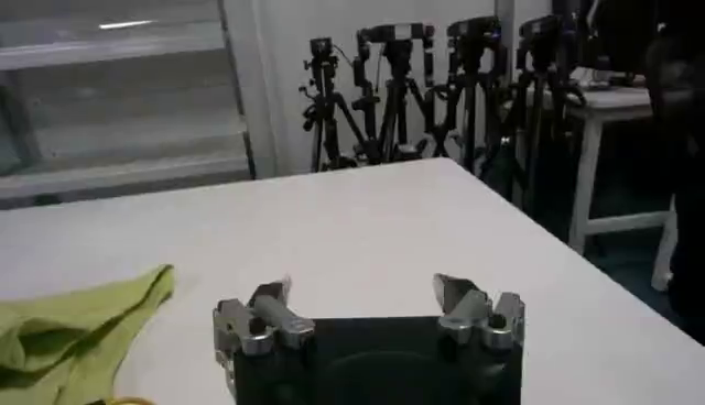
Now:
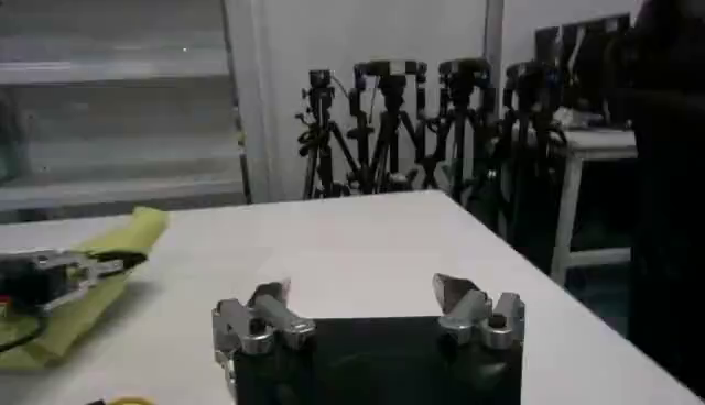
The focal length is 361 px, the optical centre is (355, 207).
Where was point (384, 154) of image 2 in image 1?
[392, 124]
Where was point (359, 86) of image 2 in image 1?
[363, 54]
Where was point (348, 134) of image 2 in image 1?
[354, 105]
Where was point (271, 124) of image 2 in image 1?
[276, 99]
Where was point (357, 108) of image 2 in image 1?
[362, 77]
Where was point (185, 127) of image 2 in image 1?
[188, 106]
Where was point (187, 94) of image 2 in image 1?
[188, 71]
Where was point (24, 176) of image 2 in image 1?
[36, 164]
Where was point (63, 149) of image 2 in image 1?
[69, 134]
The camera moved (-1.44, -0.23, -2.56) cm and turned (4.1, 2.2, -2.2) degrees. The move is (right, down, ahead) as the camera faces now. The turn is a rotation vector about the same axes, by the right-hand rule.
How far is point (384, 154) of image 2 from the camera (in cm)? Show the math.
In image 1: (392, 124)
Lens distortion: small
With the camera's turn undone = (392, 124) rotated by (-4.1, -2.2, 2.2) degrees = (380, 152)
Disparity in x = 380 - 384 = -4 px, too small to triangulate
Depth: about 137.8 cm
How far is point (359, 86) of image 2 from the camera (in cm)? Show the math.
In image 1: (363, 54)
Lens distortion: small
With the camera's turn undone = (363, 54) rotated by (-4.1, -2.2, 2.2) degrees = (354, 84)
Disparity in x = 354 - 359 = -5 px, too small to triangulate
Depth: about 124.1 cm
